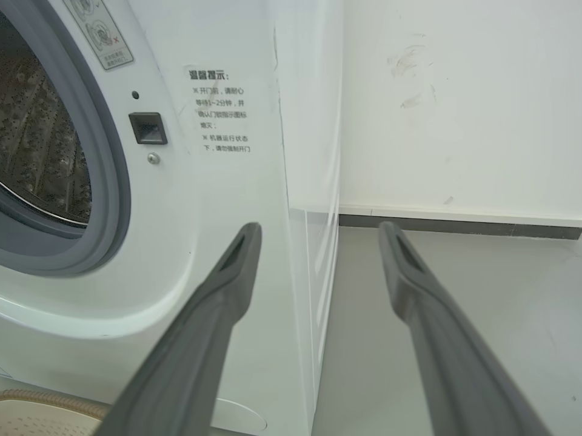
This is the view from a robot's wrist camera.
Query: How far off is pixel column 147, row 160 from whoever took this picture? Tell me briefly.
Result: Approximately 9.2 in.
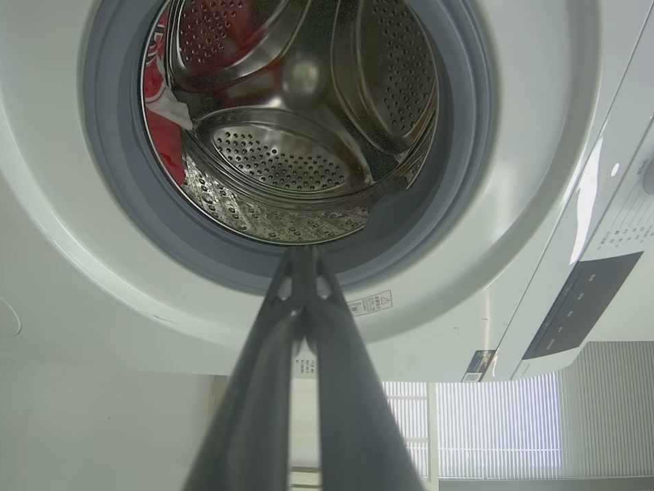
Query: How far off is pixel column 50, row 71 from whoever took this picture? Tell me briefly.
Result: Approximately 10.0 in.
